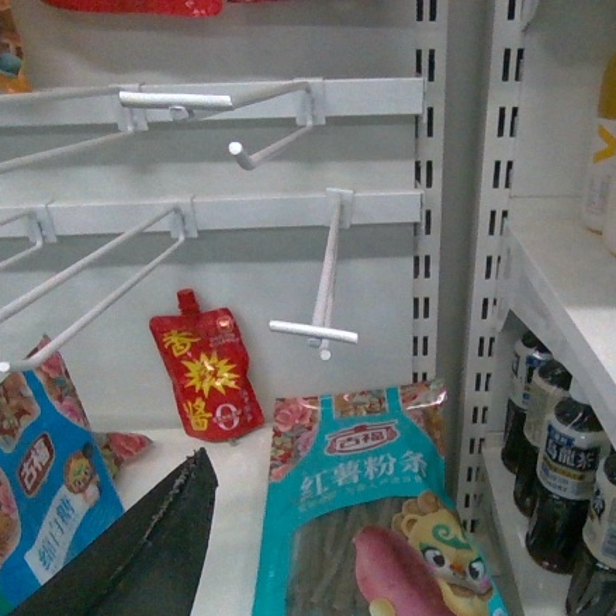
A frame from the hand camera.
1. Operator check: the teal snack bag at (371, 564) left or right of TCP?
Left.
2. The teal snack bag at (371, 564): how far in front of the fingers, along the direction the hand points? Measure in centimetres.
21.9cm.
